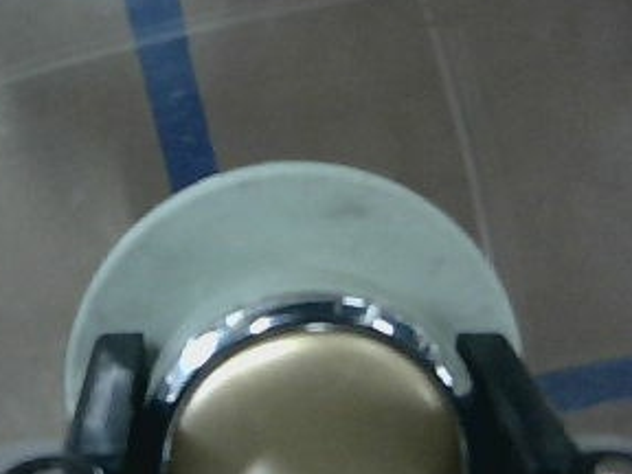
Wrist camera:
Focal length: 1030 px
Tell me whether point (235, 363) is closer to the camera than point (448, 154). Write 1 for yes and 0 for no.
Answer:
1
Does the camera see point (424, 58) at a greater distance than point (86, 385)? Write 1 for yes and 0 for no.
Answer:
1
Who's farther from the camera here, point (279, 66) or point (306, 277)?
Answer:
Point (279, 66)
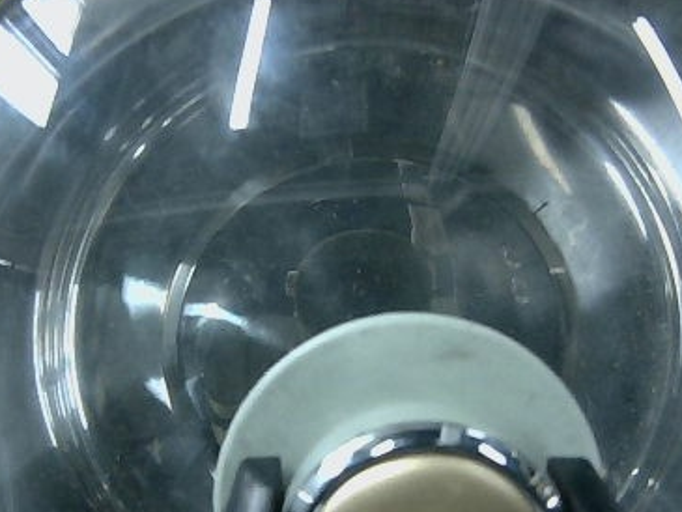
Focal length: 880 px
Tell me whether point (348, 255) is closer to the camera than point (537, 0). Write 1 for yes and 0 for no.
Answer:
0
Does the camera see point (275, 156) at a greater distance than point (363, 426)? Write 1 for yes and 0 for no.
Answer:
1
Who's farther from the camera here, point (387, 98) or point (141, 475)?
Answer:
Point (141, 475)
